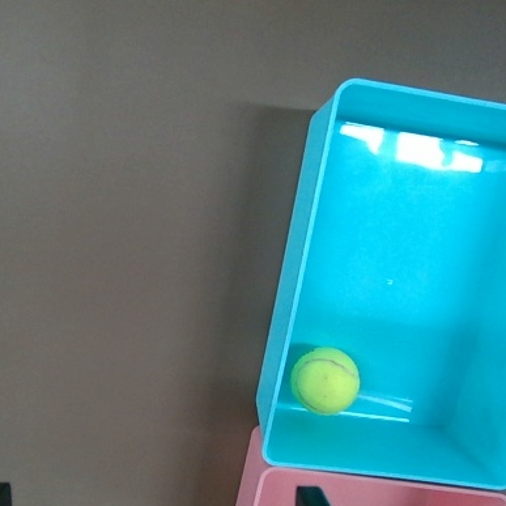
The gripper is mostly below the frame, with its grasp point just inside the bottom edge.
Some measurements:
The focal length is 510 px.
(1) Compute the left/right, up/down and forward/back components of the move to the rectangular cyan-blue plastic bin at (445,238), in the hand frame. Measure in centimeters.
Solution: 26.5 right, 9.7 up, 34.6 forward
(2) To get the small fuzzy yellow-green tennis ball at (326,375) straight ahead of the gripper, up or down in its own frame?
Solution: down
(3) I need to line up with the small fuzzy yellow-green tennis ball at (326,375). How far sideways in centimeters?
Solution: 13.9 right
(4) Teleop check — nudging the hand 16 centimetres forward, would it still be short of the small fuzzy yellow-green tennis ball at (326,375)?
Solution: yes
